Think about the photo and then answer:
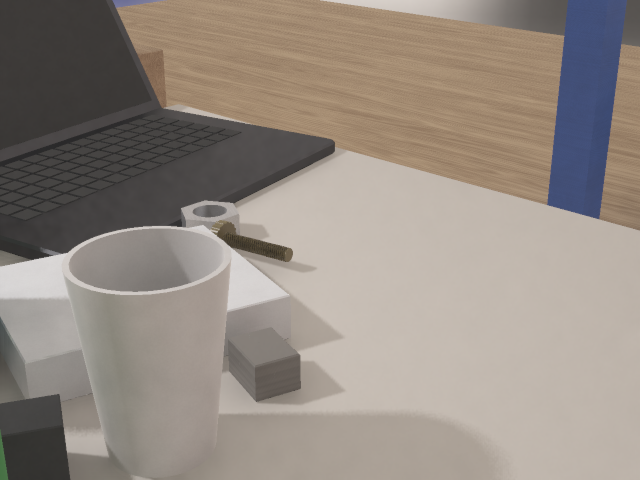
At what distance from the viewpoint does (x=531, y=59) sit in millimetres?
4548

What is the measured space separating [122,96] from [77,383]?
0.502 meters

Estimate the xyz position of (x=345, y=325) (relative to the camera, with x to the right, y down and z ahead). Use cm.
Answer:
(1.5, 5.1, 56.1)

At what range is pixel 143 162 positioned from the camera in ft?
2.641

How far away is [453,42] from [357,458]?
15.346ft

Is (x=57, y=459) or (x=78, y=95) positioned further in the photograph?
(x=78, y=95)

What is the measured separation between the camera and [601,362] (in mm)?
521

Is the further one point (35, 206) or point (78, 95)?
point (78, 95)

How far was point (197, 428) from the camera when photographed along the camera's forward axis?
42.4 cm

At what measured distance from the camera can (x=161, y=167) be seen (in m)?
0.793

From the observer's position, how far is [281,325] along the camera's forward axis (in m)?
0.539

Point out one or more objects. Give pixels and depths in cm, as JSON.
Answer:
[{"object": "cup", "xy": [153, 341], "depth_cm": 39.1}, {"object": "block", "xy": [264, 364], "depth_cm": 47.8}]

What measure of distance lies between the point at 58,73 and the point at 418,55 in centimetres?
389.6

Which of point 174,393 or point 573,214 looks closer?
point 174,393

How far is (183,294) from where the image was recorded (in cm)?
38.5

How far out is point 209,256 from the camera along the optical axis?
43.6 cm

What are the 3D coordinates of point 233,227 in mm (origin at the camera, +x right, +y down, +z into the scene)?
(-60, -9, 657)

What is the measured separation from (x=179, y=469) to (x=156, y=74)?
2.771 m
